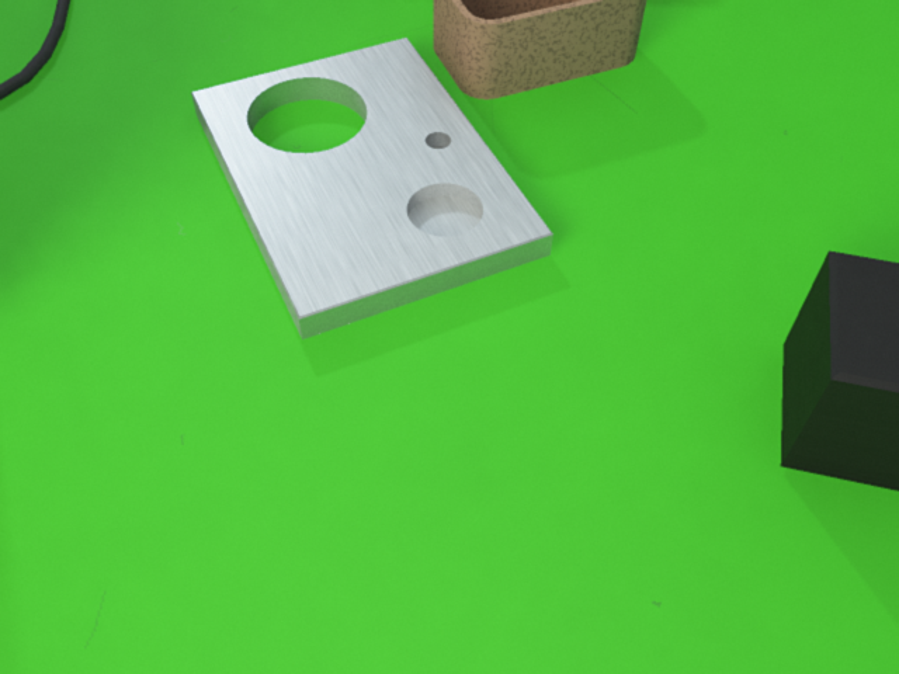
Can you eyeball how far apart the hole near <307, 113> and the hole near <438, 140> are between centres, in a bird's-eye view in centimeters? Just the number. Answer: 4
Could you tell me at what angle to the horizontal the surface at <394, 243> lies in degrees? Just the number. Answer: 0
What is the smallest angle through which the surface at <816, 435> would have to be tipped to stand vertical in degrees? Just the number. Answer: 0
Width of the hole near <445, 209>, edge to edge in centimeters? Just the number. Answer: 2
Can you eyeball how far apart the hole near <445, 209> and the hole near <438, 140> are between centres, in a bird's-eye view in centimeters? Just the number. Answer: 3
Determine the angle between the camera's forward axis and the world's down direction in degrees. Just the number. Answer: 38
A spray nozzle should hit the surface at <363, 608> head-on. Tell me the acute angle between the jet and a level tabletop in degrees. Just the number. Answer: 90
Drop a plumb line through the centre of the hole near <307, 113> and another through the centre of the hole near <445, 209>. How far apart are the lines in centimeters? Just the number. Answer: 6
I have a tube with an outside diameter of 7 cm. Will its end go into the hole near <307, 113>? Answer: no
